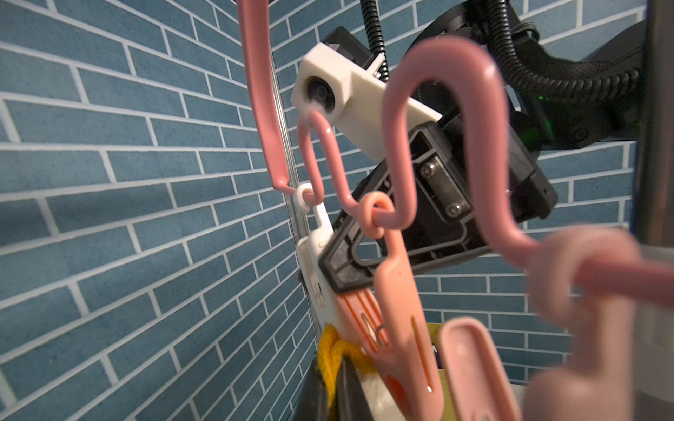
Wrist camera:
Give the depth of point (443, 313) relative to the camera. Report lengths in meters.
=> 0.551 m
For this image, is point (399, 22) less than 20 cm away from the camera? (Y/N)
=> N
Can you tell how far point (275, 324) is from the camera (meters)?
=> 0.532 m
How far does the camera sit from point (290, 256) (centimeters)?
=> 60.5 cm
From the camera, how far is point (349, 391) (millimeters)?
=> 71 mm
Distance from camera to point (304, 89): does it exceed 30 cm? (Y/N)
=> N
